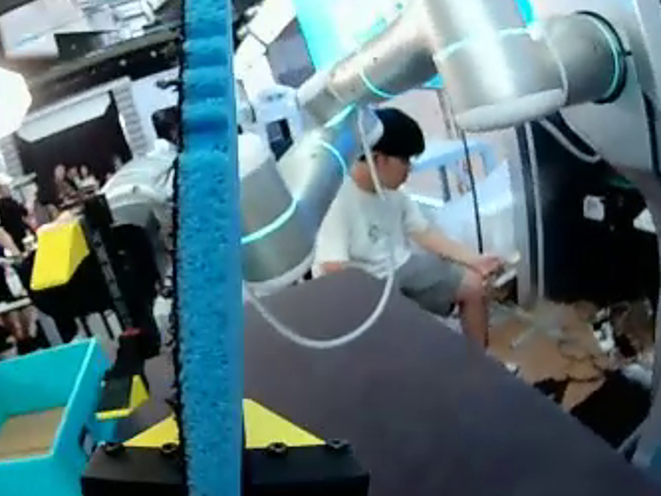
Pixel (x=407, y=344) — depth, in centimeters? Leave out the unit. -> 76.4
What depth would a depth sensor at the camera report for pixel (x=0, y=14), in centimeters? Leave out the unit. -> 392.8
Give me the direct distance from pixel (x=392, y=86) to pixel (x=149, y=98). Report lengths in centimeters. Leave out the unit. -> 606.0
Tell me how far into the scene pixel (x=149, y=98) sits, measured from the camera. Report lengths in centimeters. Leave out the unit. -> 556.6
Guess how far pixel (x=519, y=122) is from the lens. Report lengths in centimeters. Leave out the unit. -> 40.4
For this photo, is pixel (x=477, y=213) or pixel (x=392, y=86) closer to the camera? -> pixel (x=392, y=86)
